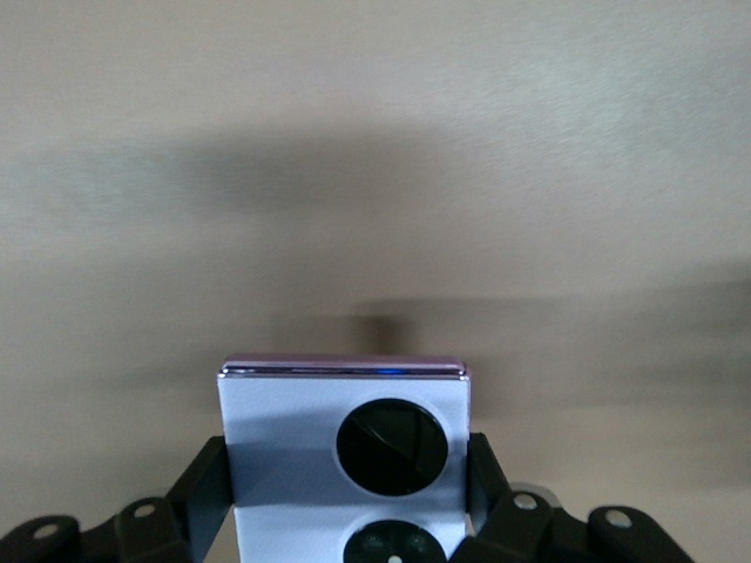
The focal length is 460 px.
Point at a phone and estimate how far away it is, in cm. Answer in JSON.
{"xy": [347, 445], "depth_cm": 13.1}
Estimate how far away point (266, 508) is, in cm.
13.9
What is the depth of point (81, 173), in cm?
18.1
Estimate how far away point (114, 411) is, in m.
0.21
